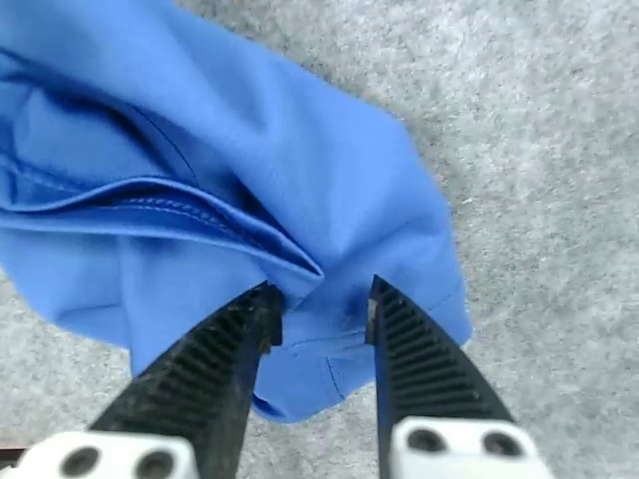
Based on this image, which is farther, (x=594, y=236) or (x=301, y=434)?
(x=301, y=434)

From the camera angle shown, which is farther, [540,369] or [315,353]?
[540,369]

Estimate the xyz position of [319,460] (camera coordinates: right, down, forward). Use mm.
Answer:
(3, 107, 214)

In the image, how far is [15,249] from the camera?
142 millimetres

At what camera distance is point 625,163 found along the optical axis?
153 millimetres

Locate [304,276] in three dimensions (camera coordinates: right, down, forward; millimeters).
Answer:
(-3, 12, 129)

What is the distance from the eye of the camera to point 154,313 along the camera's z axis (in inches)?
5.86

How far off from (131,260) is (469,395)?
10.6 cm

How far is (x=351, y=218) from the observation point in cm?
12.4

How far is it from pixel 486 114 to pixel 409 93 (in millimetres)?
26

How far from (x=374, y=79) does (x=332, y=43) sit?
0.67 inches

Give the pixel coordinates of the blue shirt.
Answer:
(230, 130)

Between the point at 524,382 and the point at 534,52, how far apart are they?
0.134 m

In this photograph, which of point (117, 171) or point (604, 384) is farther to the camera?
point (604, 384)

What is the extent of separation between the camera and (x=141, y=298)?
0.484 ft

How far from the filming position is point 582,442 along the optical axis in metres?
0.211

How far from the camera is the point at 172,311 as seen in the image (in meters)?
0.148

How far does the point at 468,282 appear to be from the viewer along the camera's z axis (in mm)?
174
